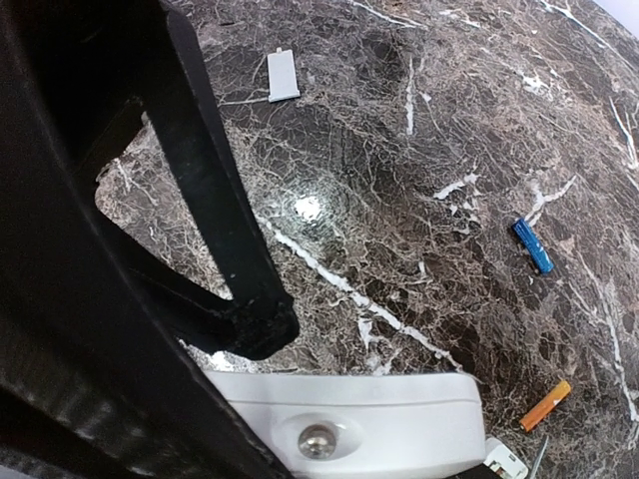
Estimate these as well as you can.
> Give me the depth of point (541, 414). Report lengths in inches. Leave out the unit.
6.7
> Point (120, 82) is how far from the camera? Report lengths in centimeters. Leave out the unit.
5.7
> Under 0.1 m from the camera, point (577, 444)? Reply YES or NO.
NO
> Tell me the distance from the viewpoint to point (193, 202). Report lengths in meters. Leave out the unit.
0.065
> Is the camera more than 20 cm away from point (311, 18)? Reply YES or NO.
YES
